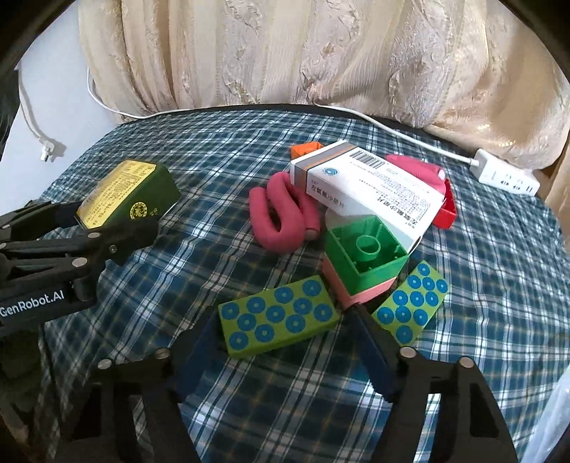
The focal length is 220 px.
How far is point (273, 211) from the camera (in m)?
0.163
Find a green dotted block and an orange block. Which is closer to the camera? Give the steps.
Green dotted block: at (266, 320), depth ≈ 10.9 cm
Orange block: at (298, 150), depth ≈ 20.1 cm
Comparison: 10.9 < 20.1
Answer: green dotted block
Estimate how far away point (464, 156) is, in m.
0.254
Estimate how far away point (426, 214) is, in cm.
11.4
